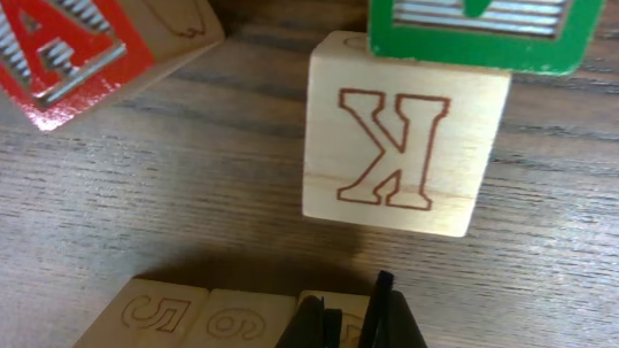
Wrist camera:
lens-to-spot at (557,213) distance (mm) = 94
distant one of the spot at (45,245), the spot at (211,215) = spot at (45,245)
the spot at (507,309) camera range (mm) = 111
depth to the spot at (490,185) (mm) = 94
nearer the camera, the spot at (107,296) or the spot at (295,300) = spot at (295,300)
